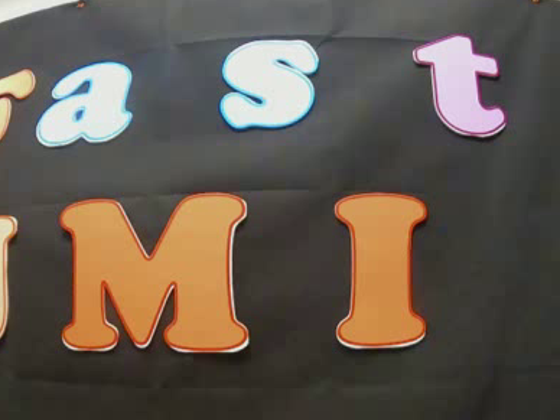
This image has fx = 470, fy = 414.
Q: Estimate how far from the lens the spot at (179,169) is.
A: 872 mm.
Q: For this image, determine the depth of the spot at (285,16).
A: 990 mm.
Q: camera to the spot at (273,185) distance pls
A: 854 mm.
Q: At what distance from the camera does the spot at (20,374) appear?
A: 782 mm.
